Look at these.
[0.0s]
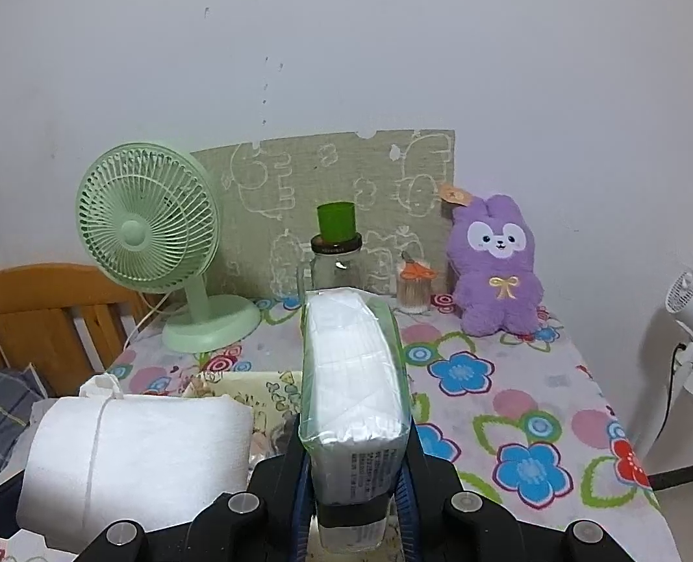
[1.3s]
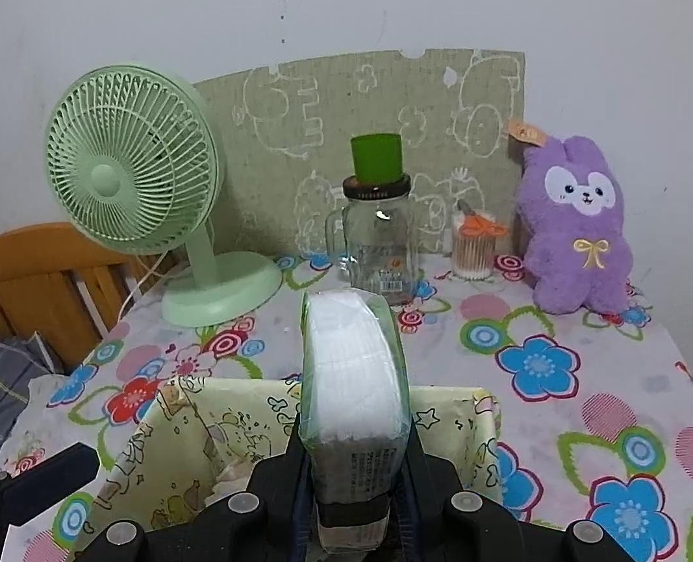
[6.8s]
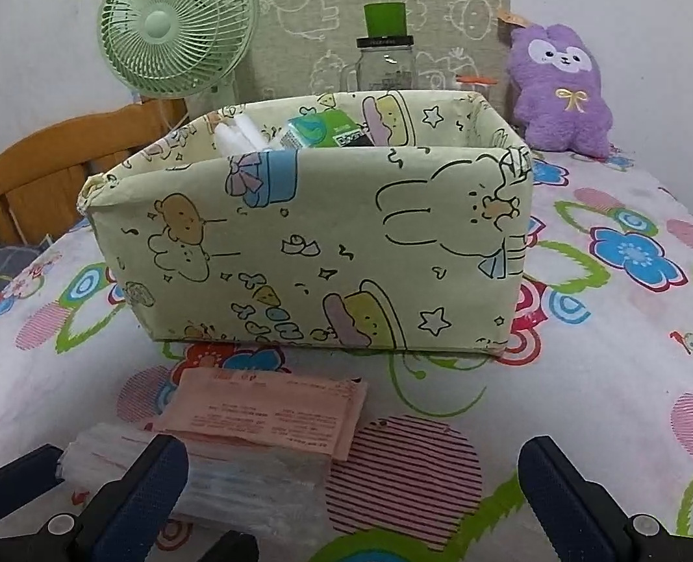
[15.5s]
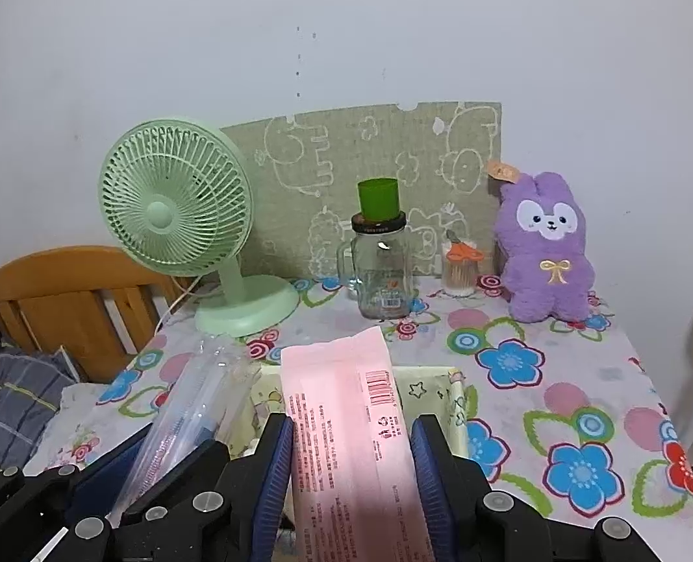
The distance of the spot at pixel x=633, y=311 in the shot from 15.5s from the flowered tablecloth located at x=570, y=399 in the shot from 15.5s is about 39.6 centimeters.
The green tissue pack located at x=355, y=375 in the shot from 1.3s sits 8.8 centimeters from the camera.
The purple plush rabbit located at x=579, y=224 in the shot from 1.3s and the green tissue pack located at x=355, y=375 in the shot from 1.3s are 39.7 centimeters apart.
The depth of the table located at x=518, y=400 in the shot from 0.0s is 41.7 centimeters.
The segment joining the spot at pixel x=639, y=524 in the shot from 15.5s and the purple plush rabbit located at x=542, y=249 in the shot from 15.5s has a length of 36.2 centimeters.
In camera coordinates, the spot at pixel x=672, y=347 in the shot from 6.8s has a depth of 16.4 centimeters.
